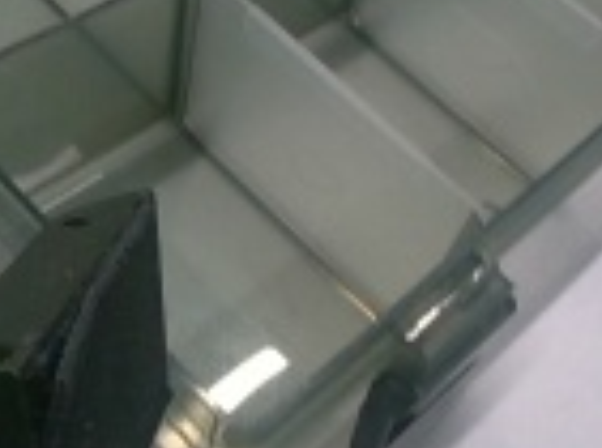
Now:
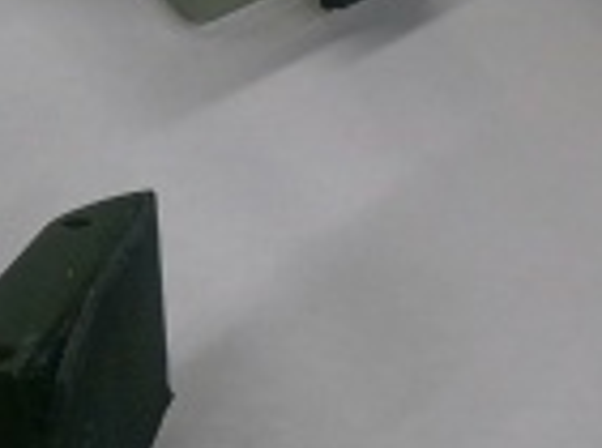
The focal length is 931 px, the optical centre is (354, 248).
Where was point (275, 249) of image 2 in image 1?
out of view
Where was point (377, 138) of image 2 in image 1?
out of view
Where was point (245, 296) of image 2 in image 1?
out of view
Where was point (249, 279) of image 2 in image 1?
out of view
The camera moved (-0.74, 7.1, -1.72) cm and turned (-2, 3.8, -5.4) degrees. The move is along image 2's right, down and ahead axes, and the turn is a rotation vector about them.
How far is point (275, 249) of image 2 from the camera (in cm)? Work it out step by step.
Same point in image 1: out of view, so can't triangulate
Depth by eye ≈ 14.5 cm
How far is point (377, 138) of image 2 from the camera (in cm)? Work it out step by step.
Same point in image 1: out of view, so can't triangulate
Depth by eye ≈ 16.2 cm
